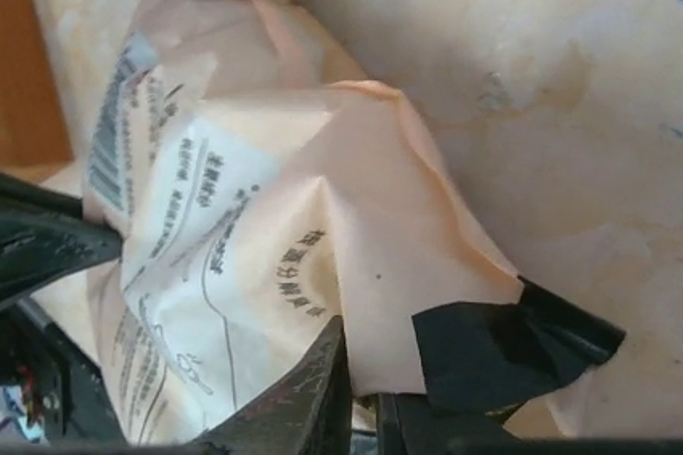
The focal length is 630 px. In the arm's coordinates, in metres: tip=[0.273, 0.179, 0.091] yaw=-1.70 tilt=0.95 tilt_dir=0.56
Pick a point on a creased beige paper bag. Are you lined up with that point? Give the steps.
Creased beige paper bag: at (277, 190)
Where the gripper would land, going straight down: (527, 271)
Error right in the picture ≈ -0.021 m
Error up in the picture ≈ 0.033 m
Picture right, in the arm's axes = (cos(yaw), sin(yaw)) = (cos(-1.70), sin(-1.70)) = (-0.129, -0.992)
Picture up, in the arm's axes = (-sin(yaw), cos(yaw)) = (0.992, -0.129)
Move = error right × picture right + error up × picture up = -0.021 × (-0.129, -0.992) + 0.033 × (0.992, -0.129) = (0.035, 0.017) m
Target = tip + move = (0.273, 0.179) + (0.035, 0.017) = (0.308, 0.196) m
Distance to move = √(0.035² + 0.017²) = 0.039 m
Lined up (within 0.02 m)? 0.039 ≥ 0.02, so no
